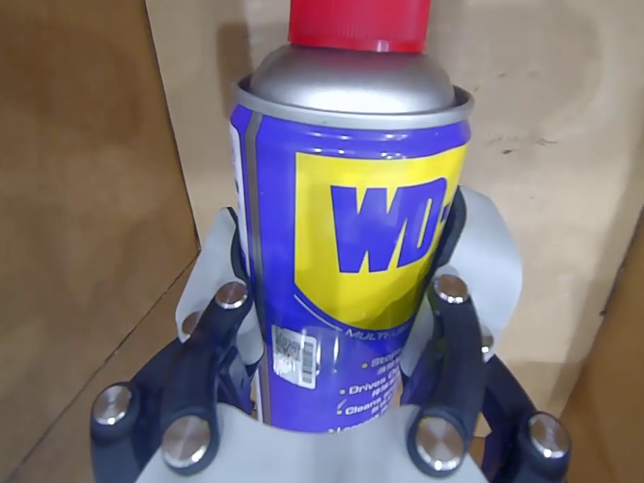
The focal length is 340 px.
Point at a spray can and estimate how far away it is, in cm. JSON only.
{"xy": [350, 132], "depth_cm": 6.6}
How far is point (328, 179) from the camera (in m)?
0.07
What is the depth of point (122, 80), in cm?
12.5
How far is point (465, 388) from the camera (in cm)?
6.3
